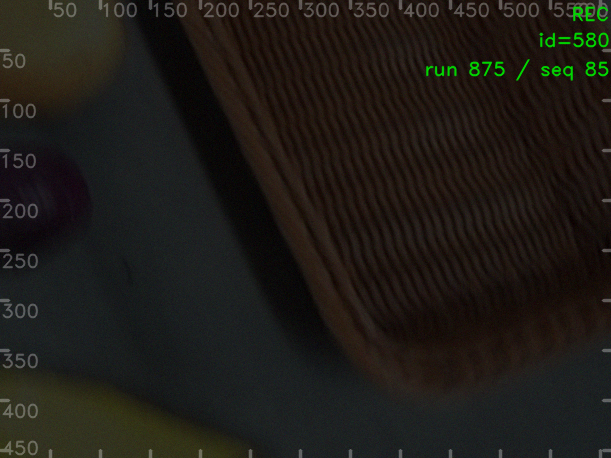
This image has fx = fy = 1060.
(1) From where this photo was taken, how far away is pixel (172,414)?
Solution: 40.2 centimetres
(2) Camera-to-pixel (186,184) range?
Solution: 45.3 centimetres
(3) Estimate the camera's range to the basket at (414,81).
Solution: 50.7 centimetres
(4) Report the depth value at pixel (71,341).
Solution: 40.4 centimetres
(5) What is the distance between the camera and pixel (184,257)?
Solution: 43.5 centimetres
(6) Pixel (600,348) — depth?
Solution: 48.0 centimetres
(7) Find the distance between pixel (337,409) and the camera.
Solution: 42.5 centimetres
